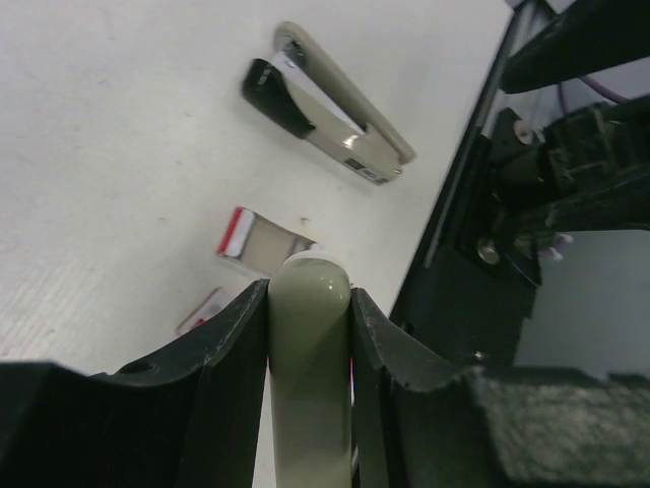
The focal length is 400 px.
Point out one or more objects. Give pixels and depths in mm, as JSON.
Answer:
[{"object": "olive-grey rounded bar", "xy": [310, 367], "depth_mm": 130}]

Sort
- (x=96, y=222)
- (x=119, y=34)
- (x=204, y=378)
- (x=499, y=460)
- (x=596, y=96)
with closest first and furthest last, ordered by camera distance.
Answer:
(x=499, y=460)
(x=204, y=378)
(x=96, y=222)
(x=119, y=34)
(x=596, y=96)

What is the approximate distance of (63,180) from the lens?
0.797 feet

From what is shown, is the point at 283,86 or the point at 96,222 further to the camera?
the point at 283,86

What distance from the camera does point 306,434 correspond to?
5.33 inches

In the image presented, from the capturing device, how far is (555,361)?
0.439m

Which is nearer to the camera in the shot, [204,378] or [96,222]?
[204,378]

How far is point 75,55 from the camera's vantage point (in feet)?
0.844

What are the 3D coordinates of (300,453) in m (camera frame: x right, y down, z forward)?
(-0.008, 0.071, 0.137)

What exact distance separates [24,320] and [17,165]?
0.300 ft

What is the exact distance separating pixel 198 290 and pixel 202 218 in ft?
0.165

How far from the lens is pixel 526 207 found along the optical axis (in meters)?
0.405

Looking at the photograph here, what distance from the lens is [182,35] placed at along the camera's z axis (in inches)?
11.57

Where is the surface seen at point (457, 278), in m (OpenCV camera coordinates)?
(0.130, 0.028, 0.386)

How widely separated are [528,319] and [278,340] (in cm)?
38.1

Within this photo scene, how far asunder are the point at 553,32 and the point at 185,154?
0.753 feet

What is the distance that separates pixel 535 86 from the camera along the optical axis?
0.491 ft

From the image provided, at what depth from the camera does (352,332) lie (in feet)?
0.398
